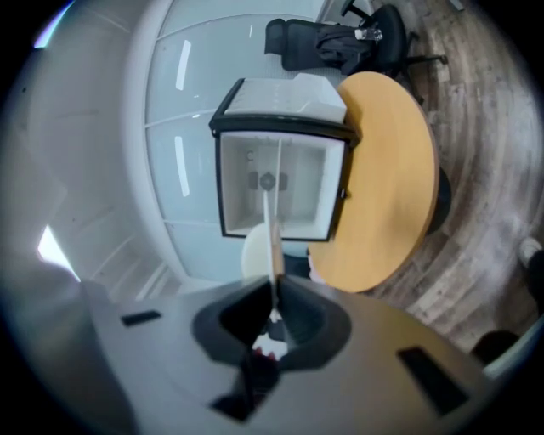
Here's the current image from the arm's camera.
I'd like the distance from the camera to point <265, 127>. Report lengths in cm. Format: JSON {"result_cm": 32.6}
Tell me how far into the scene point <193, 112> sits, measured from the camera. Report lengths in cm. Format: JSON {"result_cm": 79.3}
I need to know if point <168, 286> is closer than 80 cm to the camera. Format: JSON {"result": false}
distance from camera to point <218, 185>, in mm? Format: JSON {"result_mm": 424}
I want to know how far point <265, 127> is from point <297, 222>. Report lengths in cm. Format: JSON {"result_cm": 43.2}
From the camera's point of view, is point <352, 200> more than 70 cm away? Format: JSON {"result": false}
